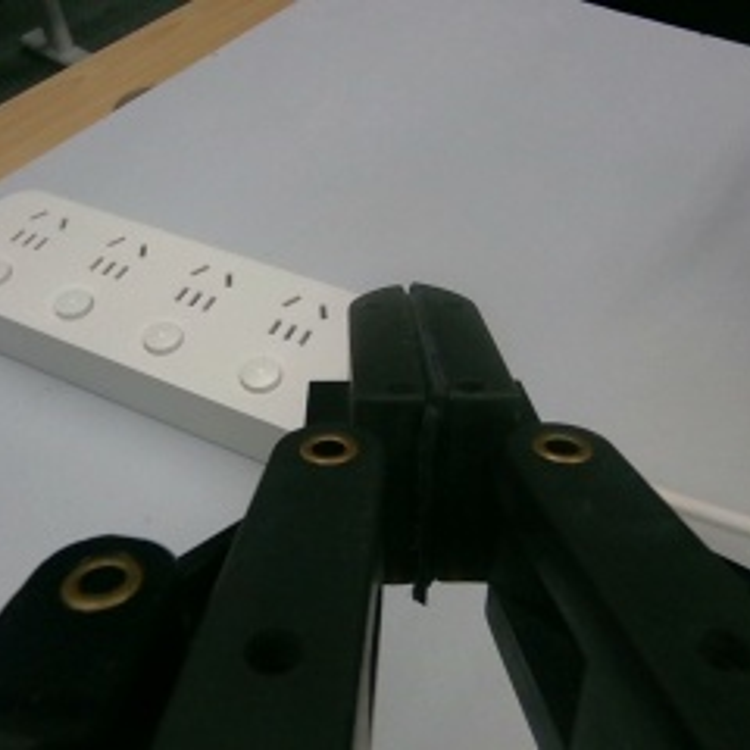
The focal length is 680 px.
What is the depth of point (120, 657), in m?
0.054
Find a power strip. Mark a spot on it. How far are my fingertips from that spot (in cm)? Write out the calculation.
Where the fingertips would meet: at (386, 345), depth ≈ 10.8 cm
Power strip: at (132, 314), depth ≈ 26.4 cm
Forward = object depth - fingertip depth = 26.4 - 10.8 = 15.6 cm
Right of the fingertips ≈ -9.2 cm
Down from the fingertips ≈ -1.9 cm
Straight-line distance = √(forward² + right² + down²) = √(15.6² + (-9.2)² + (-1.9)²) = 18.2 cm
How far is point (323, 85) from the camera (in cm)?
41.2
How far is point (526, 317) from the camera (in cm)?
29.8
